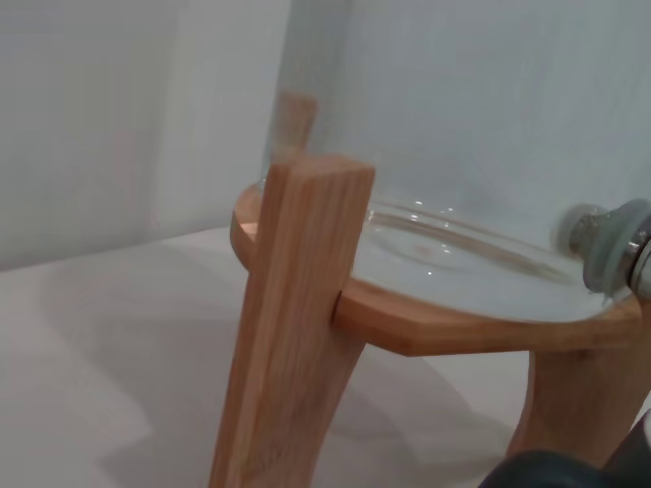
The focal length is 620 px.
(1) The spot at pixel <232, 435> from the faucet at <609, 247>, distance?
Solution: 125 mm
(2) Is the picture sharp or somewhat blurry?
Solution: Somewhat blurry
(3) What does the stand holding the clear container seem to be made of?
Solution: Light brown wood, possibly bamboo
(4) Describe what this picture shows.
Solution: A clear container with a tap sits in a stand with thick legs on a white surface, with dark gripper parts at the lower right edge.
